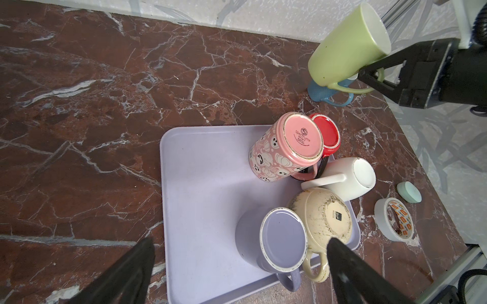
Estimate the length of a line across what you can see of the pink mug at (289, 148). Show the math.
Real size ≈ 13.4 cm
Endpoints: (260, 178), (315, 123)
Apparent size = √((315 - 260)² + (178 - 123)²) = 78 px
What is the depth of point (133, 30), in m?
0.368
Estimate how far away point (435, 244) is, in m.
0.449
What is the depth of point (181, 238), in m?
0.263
